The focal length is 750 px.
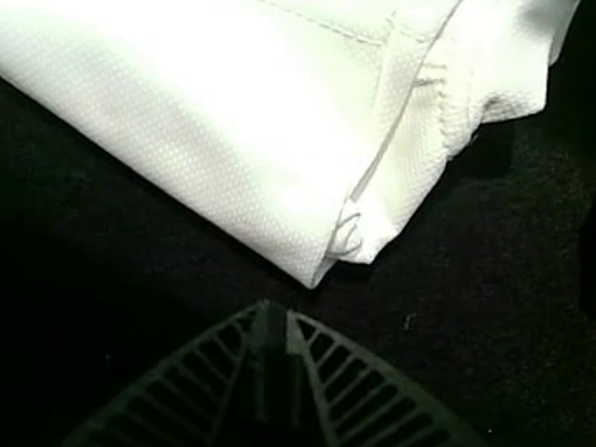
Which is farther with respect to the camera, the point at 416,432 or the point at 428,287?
the point at 428,287

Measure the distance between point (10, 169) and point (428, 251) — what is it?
11.7 centimetres

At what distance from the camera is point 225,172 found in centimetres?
18.4

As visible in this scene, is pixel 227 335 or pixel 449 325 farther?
pixel 449 325

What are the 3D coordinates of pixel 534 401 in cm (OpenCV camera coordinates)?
(7.1, 5.3, 22.5)

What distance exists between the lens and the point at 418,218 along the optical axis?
21.1 cm

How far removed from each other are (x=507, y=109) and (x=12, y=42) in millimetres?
119

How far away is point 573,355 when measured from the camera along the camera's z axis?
0.222m

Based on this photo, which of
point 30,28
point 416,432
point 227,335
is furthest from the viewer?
point 30,28

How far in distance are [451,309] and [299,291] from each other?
45mm

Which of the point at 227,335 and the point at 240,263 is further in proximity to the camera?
the point at 240,263

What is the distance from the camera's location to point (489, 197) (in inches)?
8.29

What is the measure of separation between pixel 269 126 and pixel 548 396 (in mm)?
119

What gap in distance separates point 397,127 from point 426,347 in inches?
2.81

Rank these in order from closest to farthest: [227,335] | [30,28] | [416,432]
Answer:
[416,432] < [227,335] < [30,28]

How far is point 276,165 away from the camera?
183 mm

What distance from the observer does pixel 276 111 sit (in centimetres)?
18.3

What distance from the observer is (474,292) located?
8.53 inches

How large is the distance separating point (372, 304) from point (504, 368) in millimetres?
45

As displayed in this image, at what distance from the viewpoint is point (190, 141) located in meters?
0.184

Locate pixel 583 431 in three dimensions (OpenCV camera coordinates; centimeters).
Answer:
(8.6, 6.3, 22.8)

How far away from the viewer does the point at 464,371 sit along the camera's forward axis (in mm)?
222

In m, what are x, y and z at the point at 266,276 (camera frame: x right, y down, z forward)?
(-0.009, 0.015, 0.213)
